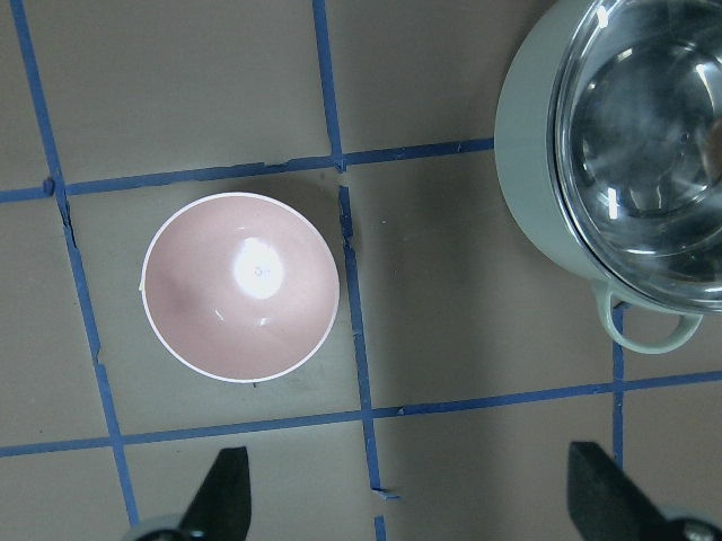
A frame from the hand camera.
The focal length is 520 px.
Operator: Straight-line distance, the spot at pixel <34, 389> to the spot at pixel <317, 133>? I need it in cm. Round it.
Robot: I'd say 35 centimetres.
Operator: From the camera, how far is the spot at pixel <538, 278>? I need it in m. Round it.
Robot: About 0.47 metres from the camera.
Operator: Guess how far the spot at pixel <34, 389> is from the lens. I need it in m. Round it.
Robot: It's roughly 0.48 metres from the lens.
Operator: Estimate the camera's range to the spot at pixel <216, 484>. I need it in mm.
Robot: Around 124 millimetres.
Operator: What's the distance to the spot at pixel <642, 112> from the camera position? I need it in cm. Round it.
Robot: The camera is 40 centimetres from the spot at pixel <642, 112>.
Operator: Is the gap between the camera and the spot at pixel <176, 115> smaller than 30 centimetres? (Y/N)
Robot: N
